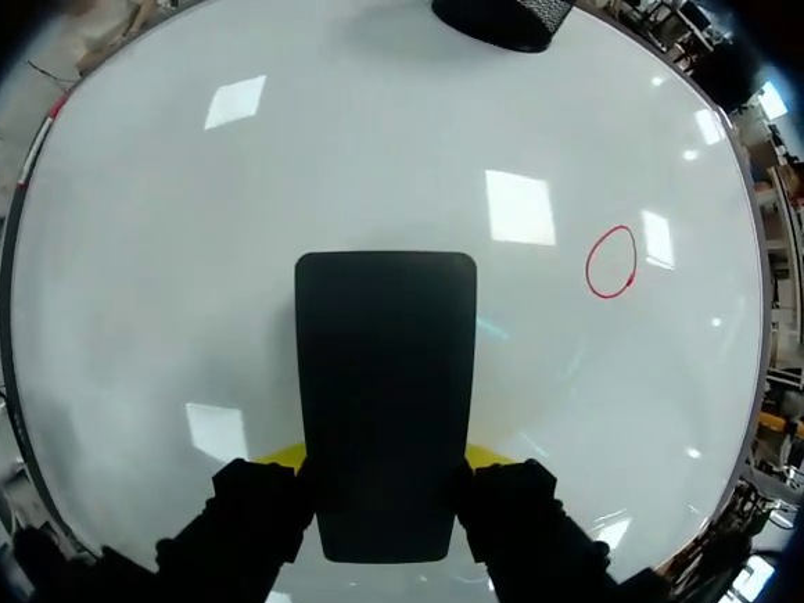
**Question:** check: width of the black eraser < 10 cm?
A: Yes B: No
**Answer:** A

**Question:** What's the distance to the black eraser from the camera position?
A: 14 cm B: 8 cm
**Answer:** B

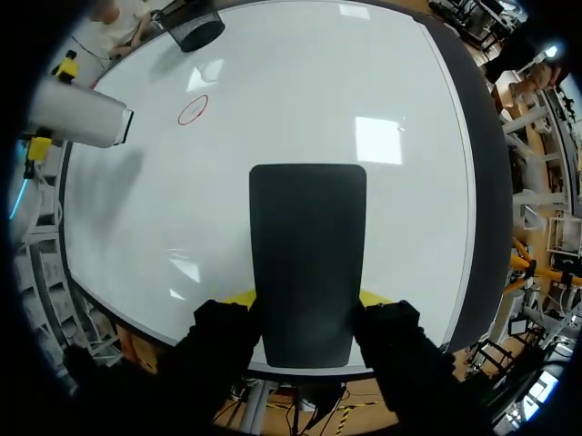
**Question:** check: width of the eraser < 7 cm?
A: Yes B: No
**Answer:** A

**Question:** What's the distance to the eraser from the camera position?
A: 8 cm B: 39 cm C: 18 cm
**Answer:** A

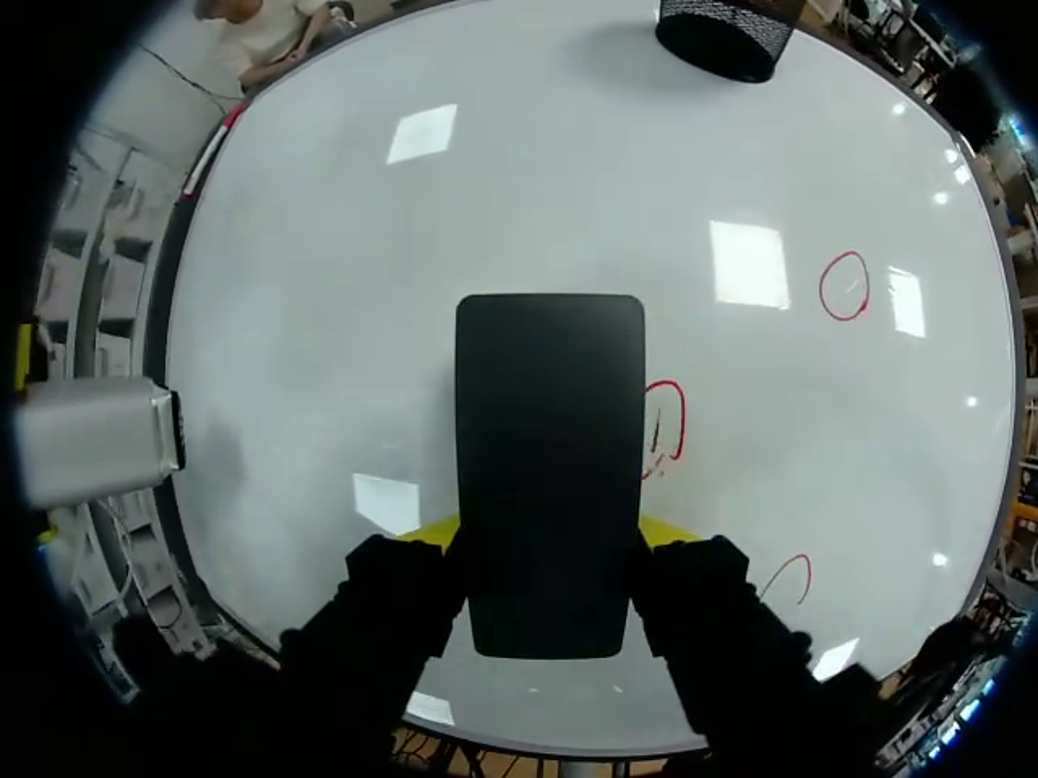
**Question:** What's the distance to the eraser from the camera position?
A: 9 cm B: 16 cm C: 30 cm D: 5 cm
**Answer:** A

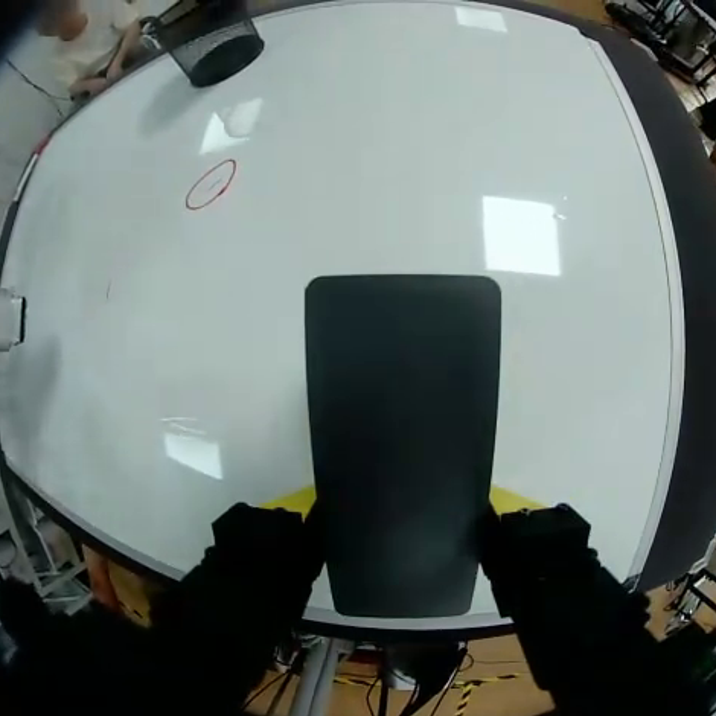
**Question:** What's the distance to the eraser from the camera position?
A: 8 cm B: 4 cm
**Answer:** A

